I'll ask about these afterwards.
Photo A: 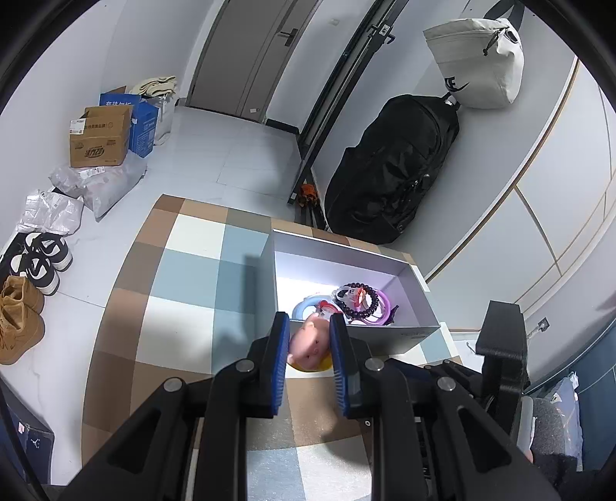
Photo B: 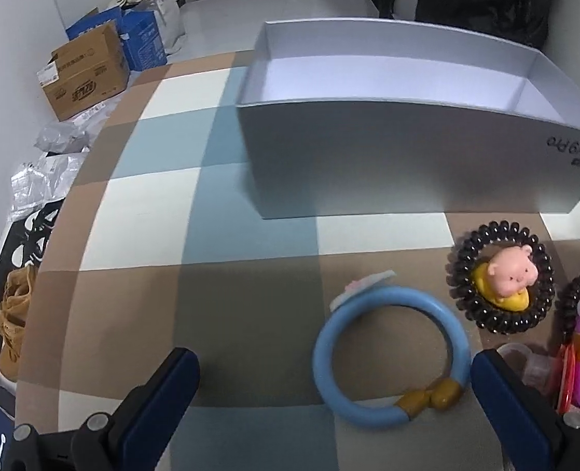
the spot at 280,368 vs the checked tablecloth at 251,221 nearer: spot at 280,368
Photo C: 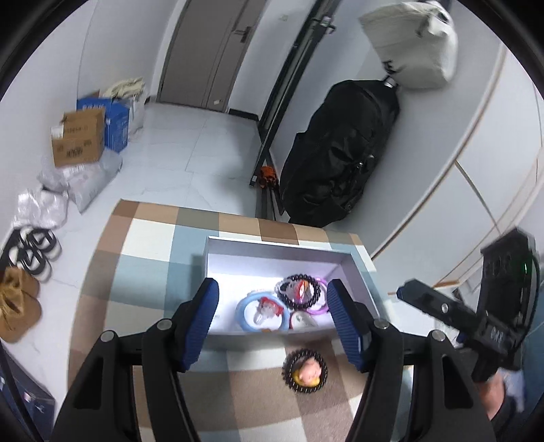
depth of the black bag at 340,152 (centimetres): 43.7
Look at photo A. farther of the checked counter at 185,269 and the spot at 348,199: spot at 348,199
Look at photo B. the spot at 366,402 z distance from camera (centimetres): 10.1
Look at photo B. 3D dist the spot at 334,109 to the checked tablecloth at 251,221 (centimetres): 6.9
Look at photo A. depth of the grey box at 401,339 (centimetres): 21.5
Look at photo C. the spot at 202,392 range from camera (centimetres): 13.9
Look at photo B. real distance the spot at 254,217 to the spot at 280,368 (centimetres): 7.1
